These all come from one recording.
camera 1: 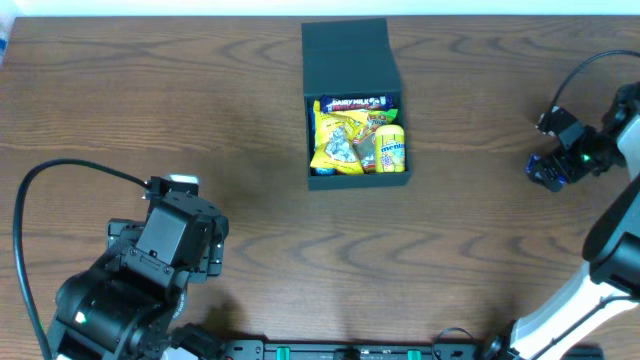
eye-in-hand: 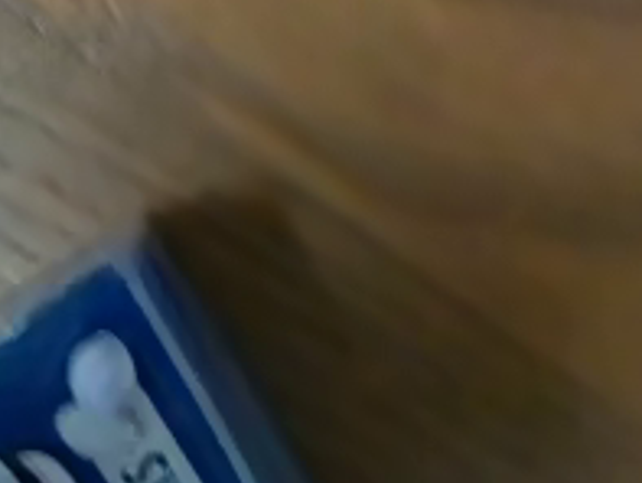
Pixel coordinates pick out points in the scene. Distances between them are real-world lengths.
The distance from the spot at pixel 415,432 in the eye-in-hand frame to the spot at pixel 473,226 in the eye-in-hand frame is 0.9 in.
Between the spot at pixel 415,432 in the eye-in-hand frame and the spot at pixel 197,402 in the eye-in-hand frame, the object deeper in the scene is the spot at pixel 415,432 in the eye-in-hand frame.
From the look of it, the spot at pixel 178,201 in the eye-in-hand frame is 4.3 in from the camera.
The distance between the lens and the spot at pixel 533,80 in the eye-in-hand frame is 4.4 in.
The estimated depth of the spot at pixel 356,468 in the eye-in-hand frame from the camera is 4.5 in.
